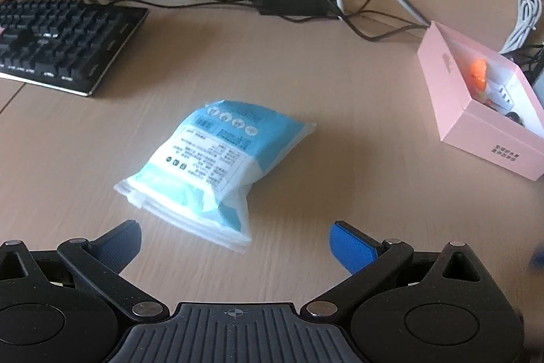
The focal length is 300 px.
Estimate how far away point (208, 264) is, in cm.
18.8
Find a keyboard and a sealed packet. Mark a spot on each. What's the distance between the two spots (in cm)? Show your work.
Keyboard: pixel (35, 44), depth: about 27.0 cm
Sealed packet: pixel (209, 162), depth: about 18.2 cm
Difference in the image plane: about 25.0 cm
Depth difference = 27.0 - 18.2 = 8.8 cm
Distance = sqrt(difference in the image plane^2 + depth difference^2) = sqrt(25.0^2 + 8.8^2) = 26.5 cm
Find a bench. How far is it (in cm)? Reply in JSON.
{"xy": [312, 68], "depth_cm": 32.6}
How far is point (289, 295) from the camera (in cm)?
17.8
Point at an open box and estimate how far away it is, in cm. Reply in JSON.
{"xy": [486, 111], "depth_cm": 22.2}
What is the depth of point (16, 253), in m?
0.072
